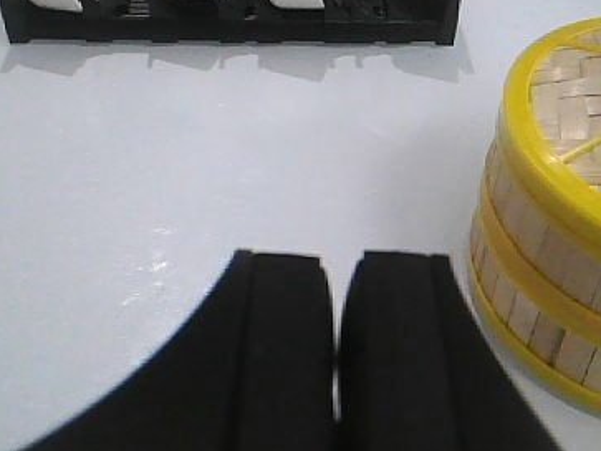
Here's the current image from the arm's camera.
The camera's distance to the surface at column 297, row 10 is greater than its distance to the surface at column 394, row 232 by 14 cm.
The distance from the camera to the surface at column 264, row 234 is 57 cm.
The distance between the camera and the surface at column 239, row 227 comes out to 58 cm.
The surface at column 100, row 219 and the surface at column 239, row 227 are 10 cm apart.
